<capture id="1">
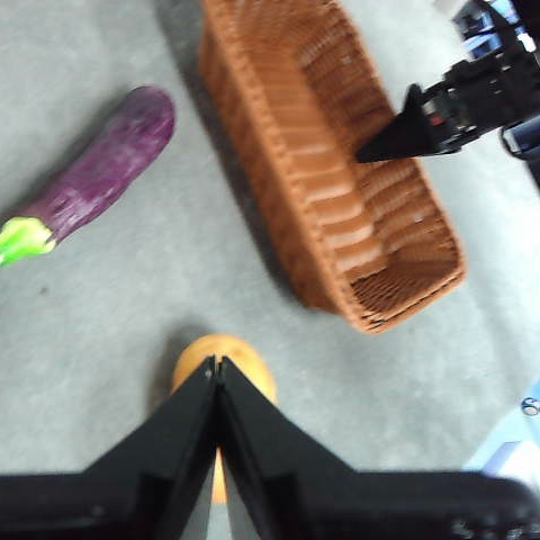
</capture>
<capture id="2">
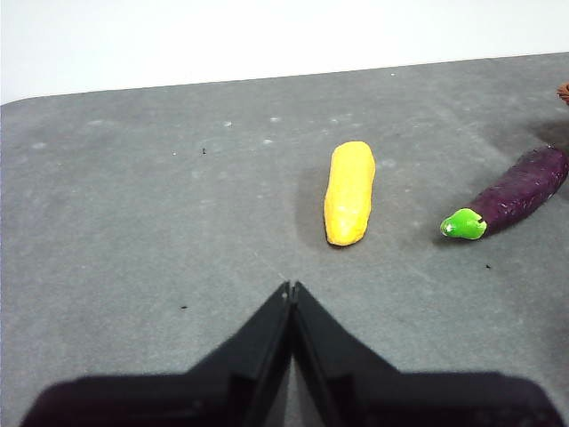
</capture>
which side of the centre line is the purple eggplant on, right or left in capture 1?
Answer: left
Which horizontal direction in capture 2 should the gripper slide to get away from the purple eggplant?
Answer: left
